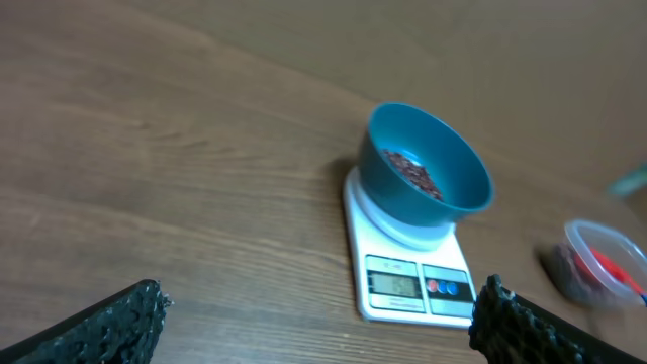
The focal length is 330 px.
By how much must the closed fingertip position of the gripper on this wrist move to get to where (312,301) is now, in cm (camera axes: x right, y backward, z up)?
(-1.0, -21.3, -7.8)

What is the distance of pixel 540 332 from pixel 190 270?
269mm

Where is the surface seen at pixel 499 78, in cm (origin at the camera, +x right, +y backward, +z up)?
(33.9, -63.1, 20.3)

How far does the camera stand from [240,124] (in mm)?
429

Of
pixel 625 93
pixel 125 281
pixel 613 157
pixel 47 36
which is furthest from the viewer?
pixel 613 157

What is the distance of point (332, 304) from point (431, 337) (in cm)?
11.3

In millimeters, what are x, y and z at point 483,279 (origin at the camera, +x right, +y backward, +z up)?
(209, -430, -127)

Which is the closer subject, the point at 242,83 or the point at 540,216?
the point at 242,83

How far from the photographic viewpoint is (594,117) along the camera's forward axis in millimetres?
713

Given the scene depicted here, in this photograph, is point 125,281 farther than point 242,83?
No

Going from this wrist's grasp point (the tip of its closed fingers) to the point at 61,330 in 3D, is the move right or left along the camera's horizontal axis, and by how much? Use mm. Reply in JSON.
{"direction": "left", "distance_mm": 50}

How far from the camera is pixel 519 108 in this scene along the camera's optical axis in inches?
26.93

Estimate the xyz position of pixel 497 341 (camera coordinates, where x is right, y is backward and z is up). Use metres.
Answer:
(0.045, -0.084, -0.041)

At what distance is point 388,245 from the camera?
36.5 cm

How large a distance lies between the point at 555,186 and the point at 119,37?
888 millimetres

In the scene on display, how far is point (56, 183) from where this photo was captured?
280mm

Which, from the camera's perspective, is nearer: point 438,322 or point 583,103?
point 438,322

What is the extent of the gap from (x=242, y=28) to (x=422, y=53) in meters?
0.32

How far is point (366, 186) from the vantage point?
373mm

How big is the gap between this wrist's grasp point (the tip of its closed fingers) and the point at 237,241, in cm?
23.8

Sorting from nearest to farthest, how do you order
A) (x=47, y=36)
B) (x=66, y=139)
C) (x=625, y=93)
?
(x=66, y=139), (x=47, y=36), (x=625, y=93)

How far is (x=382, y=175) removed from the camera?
0.34m

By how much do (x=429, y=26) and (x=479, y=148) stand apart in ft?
0.94

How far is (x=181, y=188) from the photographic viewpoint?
0.33 metres

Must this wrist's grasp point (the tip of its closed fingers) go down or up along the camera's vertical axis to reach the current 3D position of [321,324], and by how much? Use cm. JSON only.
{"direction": "down", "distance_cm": 9.4}

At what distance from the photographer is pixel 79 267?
0.25 m

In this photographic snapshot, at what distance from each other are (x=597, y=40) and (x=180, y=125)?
2.366ft
